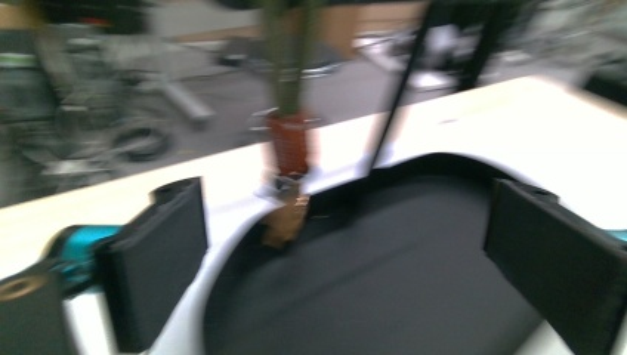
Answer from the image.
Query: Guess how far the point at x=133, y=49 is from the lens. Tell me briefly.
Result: Depth: 2.024 m.
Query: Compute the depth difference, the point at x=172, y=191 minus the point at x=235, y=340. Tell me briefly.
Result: Close to -0.100 m.
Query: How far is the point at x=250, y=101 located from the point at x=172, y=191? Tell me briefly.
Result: About 1.762 m apart.
